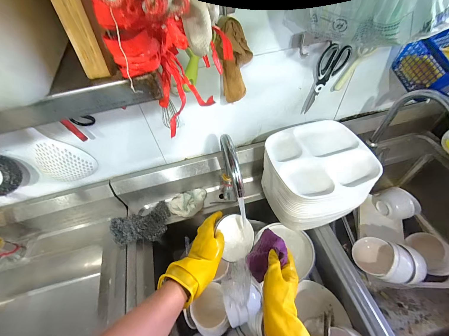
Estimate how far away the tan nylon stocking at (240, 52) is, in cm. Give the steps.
Edge pixels: (227, 15), (239, 100)
Real size across the line of sight ≈ 18.8 cm
Apparent size = √((239 − 227)² + (100 − 15)²) = 86 px
Focal length ≈ 210 px
Distance from the camera = focal length × real size ÷ apparent size = 210 × 18.8 ÷ 86 = 45.9 cm
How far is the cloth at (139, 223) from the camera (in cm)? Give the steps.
Edge pixels: (113, 236), (170, 214)
Real size across the line of sight ≈ 19.7 cm
Apparent size = √((170 − 113)² + (236 − 214)²) = 61 px
Distance from the camera = focal length × real size ÷ apparent size = 210 × 19.7 ÷ 61 = 67.8 cm
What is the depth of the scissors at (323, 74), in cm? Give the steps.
Edge pixels: (353, 49), (300, 112)
Real size across the line of sight ≈ 22.9 cm
Apparent size = √((353 − 300)² + (112 − 49)²) = 82 px
Distance from the camera = focal length × real size ÷ apparent size = 210 × 22.9 ÷ 82 = 58.6 cm
